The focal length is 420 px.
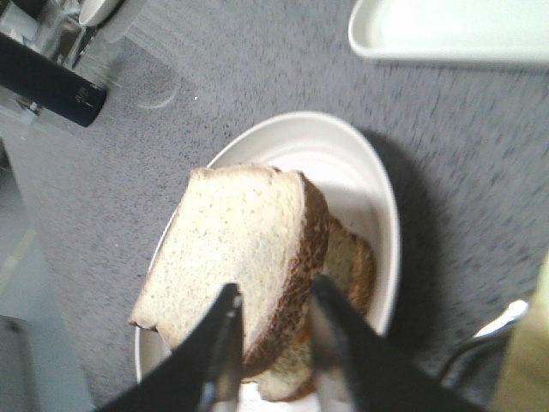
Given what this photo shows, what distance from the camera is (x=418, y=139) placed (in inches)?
9.11

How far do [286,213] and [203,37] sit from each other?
0.38 metres

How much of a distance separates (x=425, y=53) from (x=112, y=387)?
1.056ft

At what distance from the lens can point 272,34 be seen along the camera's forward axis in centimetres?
39.0

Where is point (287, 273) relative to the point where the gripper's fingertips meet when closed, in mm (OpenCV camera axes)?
(4, 0, 58)

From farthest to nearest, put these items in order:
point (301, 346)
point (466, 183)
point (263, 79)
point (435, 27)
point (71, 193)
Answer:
point (71, 193) > point (263, 79) > point (435, 27) > point (466, 183) > point (301, 346)

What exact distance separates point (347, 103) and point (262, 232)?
5.03 inches

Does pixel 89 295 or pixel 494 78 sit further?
pixel 89 295

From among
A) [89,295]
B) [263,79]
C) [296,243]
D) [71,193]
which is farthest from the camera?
[71,193]

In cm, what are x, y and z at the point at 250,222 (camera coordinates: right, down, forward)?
(-1.1, 1.3, 21.0)

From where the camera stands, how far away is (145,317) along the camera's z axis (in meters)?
0.25

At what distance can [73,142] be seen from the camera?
0.70m

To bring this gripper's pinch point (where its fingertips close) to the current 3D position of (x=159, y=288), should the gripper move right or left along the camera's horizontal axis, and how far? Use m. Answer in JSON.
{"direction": "left", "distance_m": 0.071}

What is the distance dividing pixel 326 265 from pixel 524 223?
0.09 meters

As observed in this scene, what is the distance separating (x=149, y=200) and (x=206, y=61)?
0.548ft

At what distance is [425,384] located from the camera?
0.07 metres

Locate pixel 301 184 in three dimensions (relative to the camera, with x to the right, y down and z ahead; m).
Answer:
(0.013, -0.005, 0.190)

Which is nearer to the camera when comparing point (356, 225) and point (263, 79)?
point (356, 225)

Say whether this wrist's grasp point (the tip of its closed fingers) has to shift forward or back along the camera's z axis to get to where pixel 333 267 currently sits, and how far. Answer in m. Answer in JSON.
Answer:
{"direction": "forward", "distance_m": 0.088}

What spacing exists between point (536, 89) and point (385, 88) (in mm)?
86

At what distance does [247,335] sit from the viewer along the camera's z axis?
0.275ft

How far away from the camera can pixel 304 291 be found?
0.578ft

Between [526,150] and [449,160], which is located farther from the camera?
[449,160]

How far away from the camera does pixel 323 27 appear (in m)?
0.34

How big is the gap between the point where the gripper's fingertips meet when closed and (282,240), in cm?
7.0

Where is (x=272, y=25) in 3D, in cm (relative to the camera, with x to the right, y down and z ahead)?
(0.0, -16.0, 39.7)

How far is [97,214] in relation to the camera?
19.74 inches
